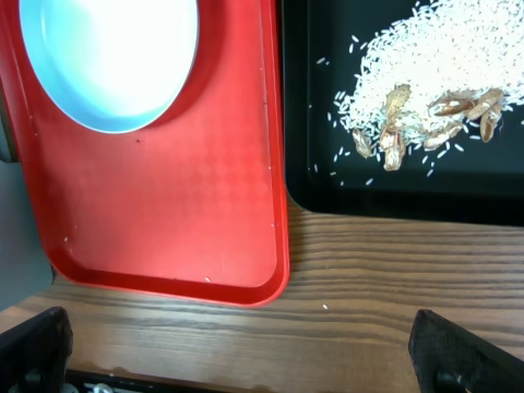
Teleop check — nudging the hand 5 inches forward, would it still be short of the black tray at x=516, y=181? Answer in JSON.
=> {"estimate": true}
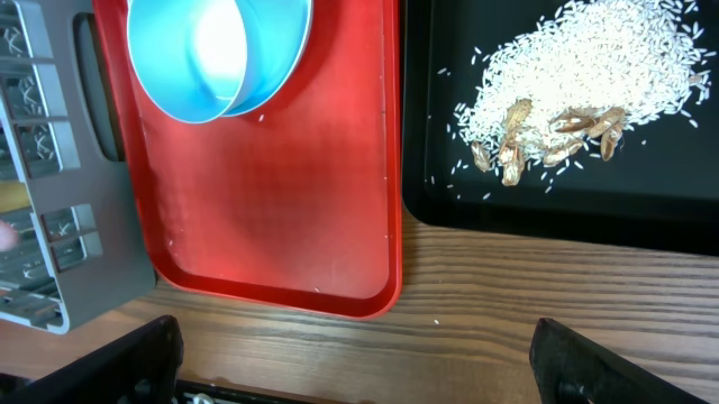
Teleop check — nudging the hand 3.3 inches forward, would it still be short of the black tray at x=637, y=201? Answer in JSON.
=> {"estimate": true}
